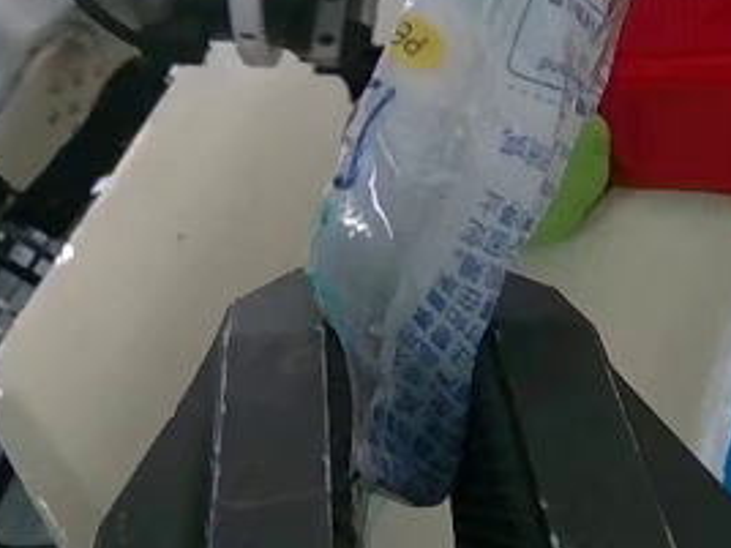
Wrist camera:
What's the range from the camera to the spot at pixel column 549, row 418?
Approx. 7.0 cm
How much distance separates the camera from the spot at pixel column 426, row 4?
Approx. 7.8 cm
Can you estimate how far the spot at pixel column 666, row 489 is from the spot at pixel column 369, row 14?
Approx. 33.4 cm
